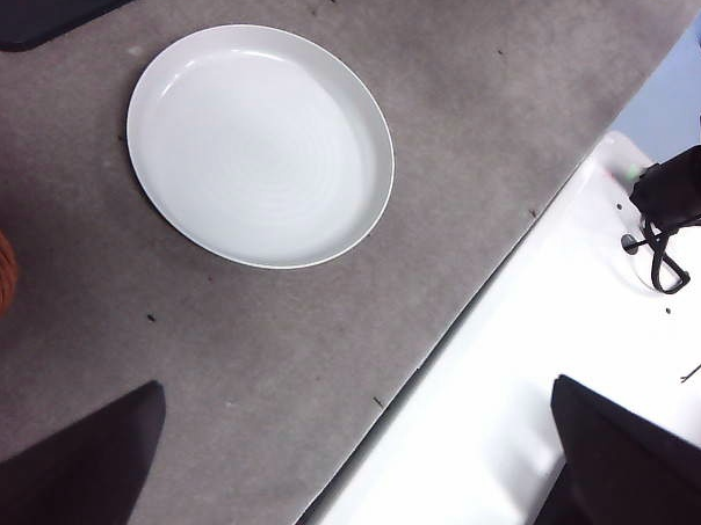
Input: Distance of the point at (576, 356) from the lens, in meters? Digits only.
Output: 0.430
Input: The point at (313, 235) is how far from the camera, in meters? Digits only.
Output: 0.377
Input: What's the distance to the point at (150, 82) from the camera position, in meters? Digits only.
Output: 0.358
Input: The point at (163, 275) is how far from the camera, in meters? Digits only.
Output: 0.338
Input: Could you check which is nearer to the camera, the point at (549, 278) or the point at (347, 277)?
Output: point at (347, 277)
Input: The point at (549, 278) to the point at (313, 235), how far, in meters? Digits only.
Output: 0.209
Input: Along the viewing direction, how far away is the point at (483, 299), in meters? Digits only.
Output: 0.417
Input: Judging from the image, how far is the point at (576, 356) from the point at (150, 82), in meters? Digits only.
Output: 0.382
